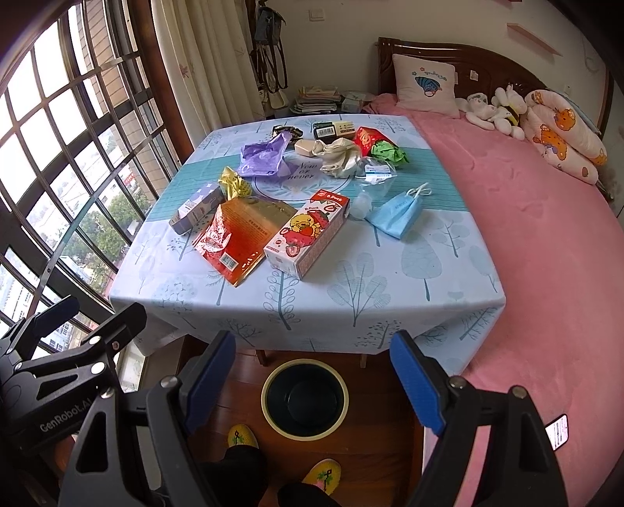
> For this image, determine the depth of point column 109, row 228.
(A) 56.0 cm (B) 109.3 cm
A
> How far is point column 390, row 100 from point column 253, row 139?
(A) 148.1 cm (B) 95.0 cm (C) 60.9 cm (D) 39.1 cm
B
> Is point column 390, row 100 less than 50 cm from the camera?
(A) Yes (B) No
B
